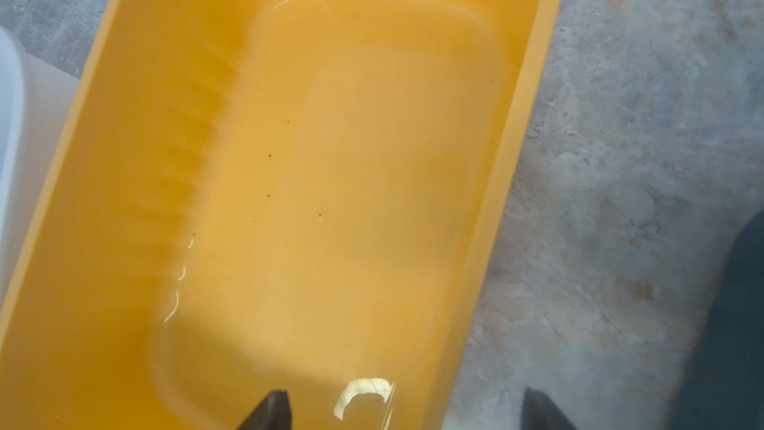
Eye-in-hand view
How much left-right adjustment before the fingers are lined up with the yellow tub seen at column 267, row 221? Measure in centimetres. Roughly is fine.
7 to the left
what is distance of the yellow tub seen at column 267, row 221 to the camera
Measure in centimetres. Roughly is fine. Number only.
19
